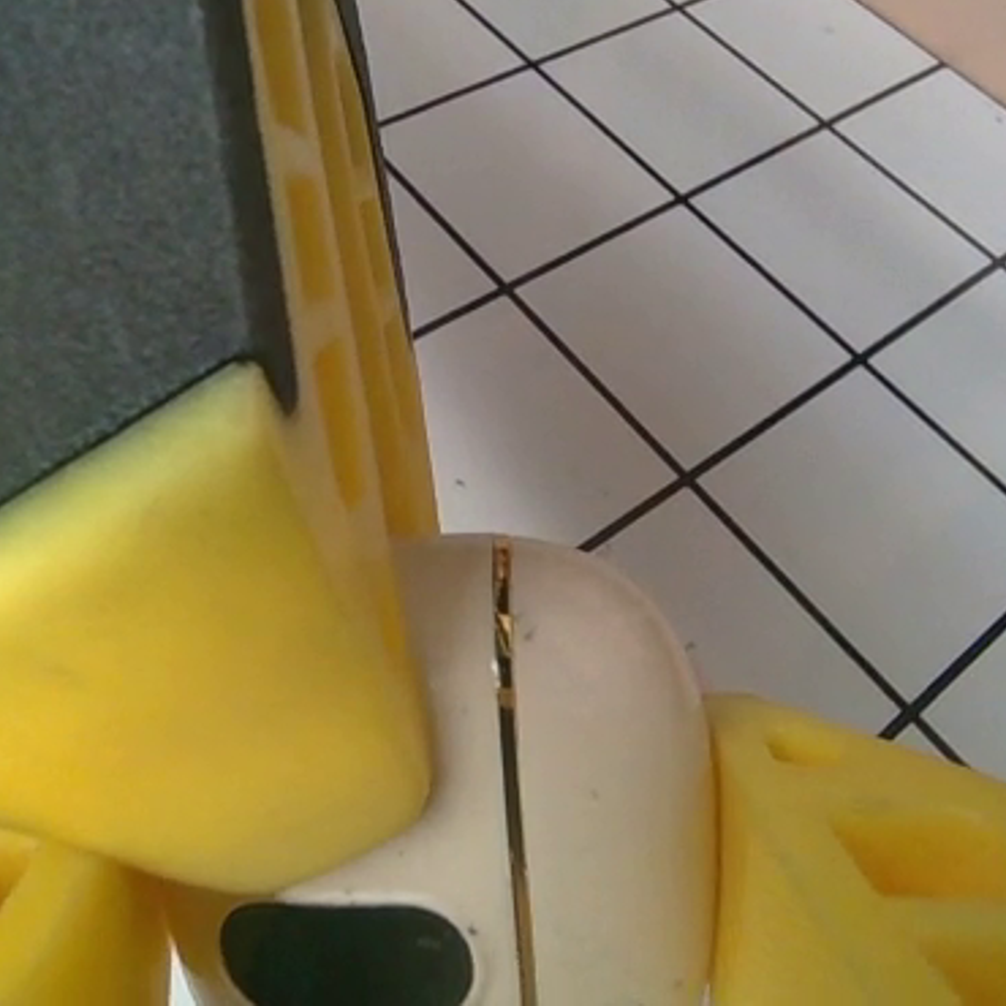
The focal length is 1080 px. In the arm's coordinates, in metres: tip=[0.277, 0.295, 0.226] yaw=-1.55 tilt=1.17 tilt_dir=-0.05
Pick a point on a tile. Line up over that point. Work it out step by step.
Tile: at (855, 496)
Going straight down, the gripper lands at: (428, 761)
Gap right in the picture ~ 0.188 m
Gap up in the picture ~ 0.174 m
Picture right, in the arm's axes = (cos(yaw), sin(yaw)) = (cos(-1.55), sin(-1.55)) = (0.021, -1.000)
Picture up, in the arm's axes = (-sin(yaw), cos(yaw)) = (1.000, 0.021)
Move = gap right * picture right + gap up * picture up = 0.188 * (0.021, -1.000) + 0.174 * (1.000, 0.021) = (0.178, -0.184) m
New position = tip + move = (0.277, 0.295) + (0.178, -0.184) = (0.455, 0.111) m
Distance to move = sqrt(0.178**2 + (-0.184)**2) = 0.256 m
Lined up already (within 0.02 m)? 0.256 >= 0.02, so no
